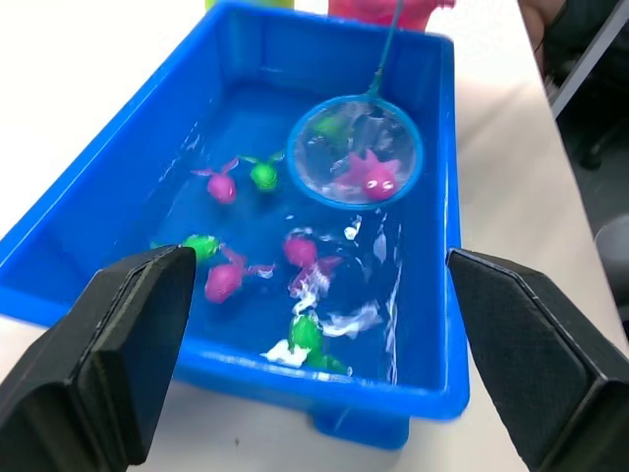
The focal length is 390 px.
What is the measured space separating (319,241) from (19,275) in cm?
14.7

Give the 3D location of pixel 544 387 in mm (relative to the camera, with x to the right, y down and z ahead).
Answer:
(39, 25, 63)

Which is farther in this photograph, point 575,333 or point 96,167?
point 96,167

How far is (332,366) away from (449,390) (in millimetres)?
70

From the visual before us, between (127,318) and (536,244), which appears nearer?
(127,318)

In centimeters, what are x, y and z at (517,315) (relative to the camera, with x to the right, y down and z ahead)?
(3.8, 1.5, 7.0)

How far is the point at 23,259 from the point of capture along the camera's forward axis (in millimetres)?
156

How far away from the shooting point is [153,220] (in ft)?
0.779

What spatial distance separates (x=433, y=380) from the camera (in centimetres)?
14.3

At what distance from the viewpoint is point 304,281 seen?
0.218 meters

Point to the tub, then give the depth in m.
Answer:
(99, 187), 0.194 m

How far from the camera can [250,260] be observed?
0.751ft

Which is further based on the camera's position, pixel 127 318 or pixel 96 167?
pixel 96 167

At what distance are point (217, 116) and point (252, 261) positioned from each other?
0.136 meters

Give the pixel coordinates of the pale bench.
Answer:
(59, 59)

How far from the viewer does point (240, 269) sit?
22.3 centimetres

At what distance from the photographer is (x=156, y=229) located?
0.775 feet

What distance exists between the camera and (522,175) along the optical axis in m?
0.318

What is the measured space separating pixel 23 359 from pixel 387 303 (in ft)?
0.592
